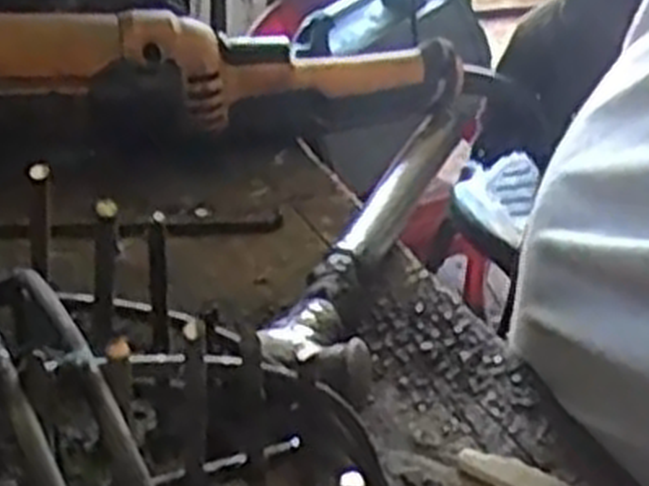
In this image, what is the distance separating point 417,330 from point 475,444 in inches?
2.60

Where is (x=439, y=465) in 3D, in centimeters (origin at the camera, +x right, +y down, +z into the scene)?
(4.1, 7.9, 37.5)

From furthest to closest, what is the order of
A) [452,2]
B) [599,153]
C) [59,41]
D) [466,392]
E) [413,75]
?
1. [452,2]
2. [413,75]
3. [59,41]
4. [466,392]
5. [599,153]

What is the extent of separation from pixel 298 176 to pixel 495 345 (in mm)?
153

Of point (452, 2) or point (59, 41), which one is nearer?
point (59, 41)

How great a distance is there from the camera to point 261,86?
531mm

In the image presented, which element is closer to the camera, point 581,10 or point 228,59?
point 228,59

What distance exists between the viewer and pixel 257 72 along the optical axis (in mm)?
530

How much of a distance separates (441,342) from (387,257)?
56 mm

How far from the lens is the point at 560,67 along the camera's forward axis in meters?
0.589

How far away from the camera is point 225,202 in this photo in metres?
0.515

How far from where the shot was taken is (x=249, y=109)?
1.740ft

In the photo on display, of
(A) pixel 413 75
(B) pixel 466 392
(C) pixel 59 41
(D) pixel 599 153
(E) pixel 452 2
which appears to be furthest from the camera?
(E) pixel 452 2

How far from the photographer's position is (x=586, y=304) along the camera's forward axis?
34.5cm

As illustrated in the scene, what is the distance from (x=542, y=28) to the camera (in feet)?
2.040

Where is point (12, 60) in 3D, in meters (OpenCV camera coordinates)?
(-0.140, -0.082, 0.481)

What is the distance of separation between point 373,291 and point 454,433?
0.085 metres

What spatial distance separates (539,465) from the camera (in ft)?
1.226

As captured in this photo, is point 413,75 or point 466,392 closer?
point 466,392

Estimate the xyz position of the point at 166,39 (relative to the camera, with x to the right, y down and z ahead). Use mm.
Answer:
(-74, -96, 504)

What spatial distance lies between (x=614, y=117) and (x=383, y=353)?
5.24 inches

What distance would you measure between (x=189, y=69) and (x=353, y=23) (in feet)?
4.179

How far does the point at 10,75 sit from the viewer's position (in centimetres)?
48.0
